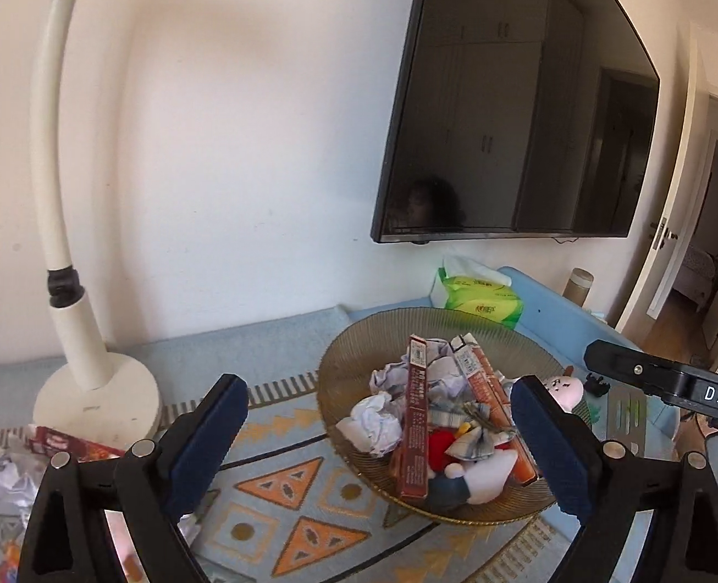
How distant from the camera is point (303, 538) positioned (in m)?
0.21

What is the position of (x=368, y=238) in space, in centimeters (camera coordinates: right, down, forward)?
(1.3, -7.3, 46.5)

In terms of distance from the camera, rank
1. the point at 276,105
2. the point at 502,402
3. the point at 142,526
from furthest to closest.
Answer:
the point at 276,105
the point at 502,402
the point at 142,526

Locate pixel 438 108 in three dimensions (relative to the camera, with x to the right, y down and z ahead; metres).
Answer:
(0.077, -0.181, 0.293)

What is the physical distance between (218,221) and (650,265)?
70.01 inches

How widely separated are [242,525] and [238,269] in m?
0.28

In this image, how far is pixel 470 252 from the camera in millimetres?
590

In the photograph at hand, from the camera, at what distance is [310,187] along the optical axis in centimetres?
38.4

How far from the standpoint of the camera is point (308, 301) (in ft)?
1.53

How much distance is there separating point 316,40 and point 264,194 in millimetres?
186

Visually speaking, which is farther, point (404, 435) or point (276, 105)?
point (276, 105)

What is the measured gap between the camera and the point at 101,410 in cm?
24.7

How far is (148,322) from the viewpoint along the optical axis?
1.160 feet

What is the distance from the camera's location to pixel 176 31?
217 millimetres

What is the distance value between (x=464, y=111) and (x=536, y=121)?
146 millimetres

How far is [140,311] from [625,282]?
2.06 m

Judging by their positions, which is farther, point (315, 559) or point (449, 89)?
point (449, 89)

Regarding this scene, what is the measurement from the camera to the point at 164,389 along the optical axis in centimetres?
31.4

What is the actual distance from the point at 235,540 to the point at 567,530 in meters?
0.30

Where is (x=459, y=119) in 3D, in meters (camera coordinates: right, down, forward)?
(0.104, -0.181, 0.311)

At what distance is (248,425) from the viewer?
0.30 metres

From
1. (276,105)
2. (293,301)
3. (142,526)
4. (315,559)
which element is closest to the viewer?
(142,526)

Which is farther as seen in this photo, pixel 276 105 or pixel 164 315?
pixel 164 315
